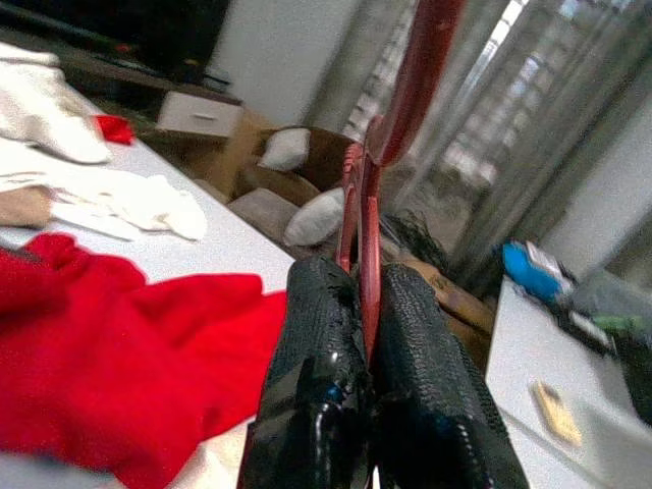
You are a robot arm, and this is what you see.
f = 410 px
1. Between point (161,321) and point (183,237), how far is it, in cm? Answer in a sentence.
In the real scene, point (183,237) and point (161,321) are separated by 27.3 centimeters, point to point.
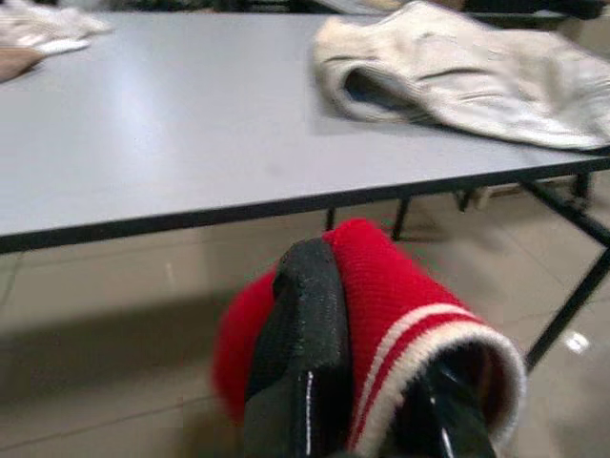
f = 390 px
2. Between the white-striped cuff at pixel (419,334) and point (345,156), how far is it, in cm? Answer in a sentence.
In the real scene, point (345,156) and the white-striped cuff at pixel (419,334) are separated by 30.9 centimeters, point to point.
